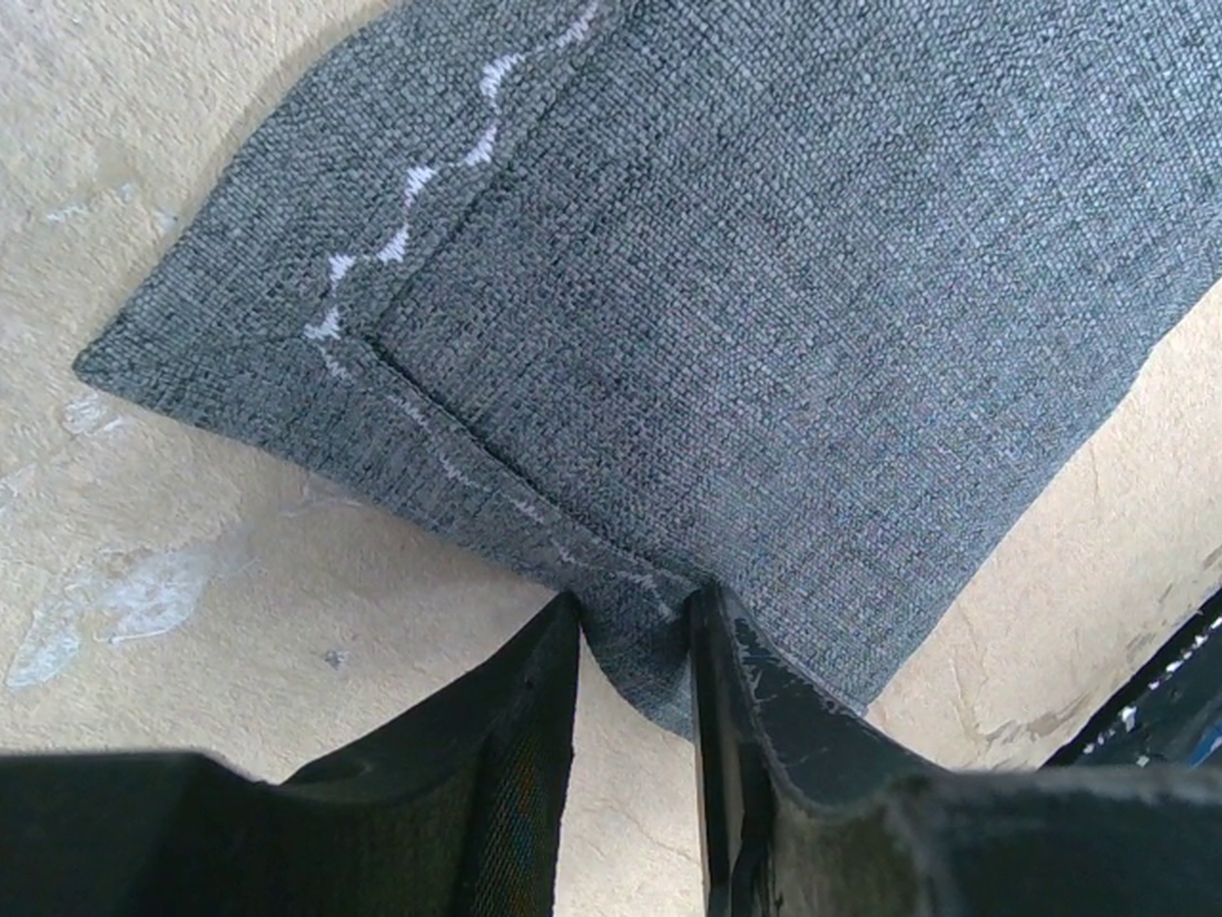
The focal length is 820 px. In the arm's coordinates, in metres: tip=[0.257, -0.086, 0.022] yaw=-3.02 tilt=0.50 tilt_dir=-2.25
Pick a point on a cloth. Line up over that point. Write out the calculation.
Cloth: pixel (692, 285)
Where the gripper would land: (631, 577)
Gap right in the image ≈ 0.013 m
Gap up in the image ≈ 0.055 m
Image right, in the arm's axes = (cos(yaw), sin(yaw)) = (cos(-3.02), sin(-3.02)) = (-0.993, -0.121)
Image up, in the arm's axes = (-sin(yaw), cos(yaw)) = (0.121, -0.993)
Move = gap right * image right + gap up * image up = 0.013 * (-0.993, -0.121) + 0.055 * (0.121, -0.993) = (-0.006, -0.056) m
New position = tip + move = (0.257, -0.086) + (-0.006, -0.056) = (0.251, -0.142) m
Distance to move = sqrt((-0.006)^2 + (-0.056)^2) = 0.056 m
Lined up before moving (within 0.02 m)? 0.056 >= 0.02, so no
